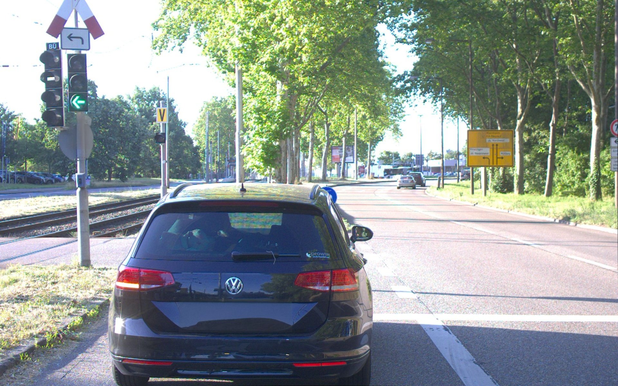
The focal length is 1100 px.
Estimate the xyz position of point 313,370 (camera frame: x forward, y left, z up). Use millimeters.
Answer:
(6668, -43, -1090)

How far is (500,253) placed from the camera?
71.1 ft

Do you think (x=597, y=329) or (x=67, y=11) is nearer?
(x=597, y=329)

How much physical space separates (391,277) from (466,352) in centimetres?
684

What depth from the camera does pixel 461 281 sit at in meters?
15.9

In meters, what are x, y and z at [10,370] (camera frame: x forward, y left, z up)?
(8.05, 2.16, -1.31)

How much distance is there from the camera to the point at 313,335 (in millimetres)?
6668

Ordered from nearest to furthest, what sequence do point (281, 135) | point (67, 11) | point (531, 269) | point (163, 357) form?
point (163, 357), point (67, 11), point (531, 269), point (281, 135)

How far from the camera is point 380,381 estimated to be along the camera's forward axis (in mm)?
8274

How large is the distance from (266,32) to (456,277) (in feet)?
82.7

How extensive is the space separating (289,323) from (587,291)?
9071 millimetres

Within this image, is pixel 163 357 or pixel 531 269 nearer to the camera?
pixel 163 357

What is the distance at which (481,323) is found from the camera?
37.6ft

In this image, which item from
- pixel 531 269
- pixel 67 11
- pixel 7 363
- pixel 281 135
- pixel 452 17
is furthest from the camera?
pixel 452 17

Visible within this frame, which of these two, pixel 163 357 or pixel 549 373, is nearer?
pixel 163 357

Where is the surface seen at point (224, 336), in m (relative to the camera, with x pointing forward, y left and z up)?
(6.66, 0.50, -0.89)

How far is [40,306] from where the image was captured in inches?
448

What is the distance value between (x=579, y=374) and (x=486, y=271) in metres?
9.06

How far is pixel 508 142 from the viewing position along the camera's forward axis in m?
67.3

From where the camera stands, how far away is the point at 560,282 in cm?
1601

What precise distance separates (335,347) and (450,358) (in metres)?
2.83

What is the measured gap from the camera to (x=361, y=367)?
6.72 meters

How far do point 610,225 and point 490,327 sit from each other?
23633 millimetres
